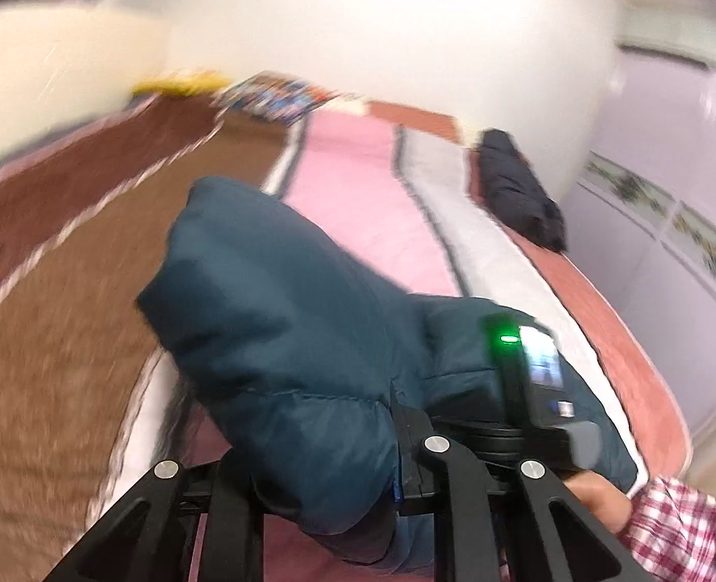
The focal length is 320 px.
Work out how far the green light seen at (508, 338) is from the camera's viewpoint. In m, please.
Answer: 0.171 m
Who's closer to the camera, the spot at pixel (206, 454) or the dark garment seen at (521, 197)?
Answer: The spot at pixel (206, 454)
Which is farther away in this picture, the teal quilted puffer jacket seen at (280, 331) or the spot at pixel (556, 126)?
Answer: The spot at pixel (556, 126)
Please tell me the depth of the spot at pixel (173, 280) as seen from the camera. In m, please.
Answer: 0.061 m
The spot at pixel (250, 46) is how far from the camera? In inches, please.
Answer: 44.8 in
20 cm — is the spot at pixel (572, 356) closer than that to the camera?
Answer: No
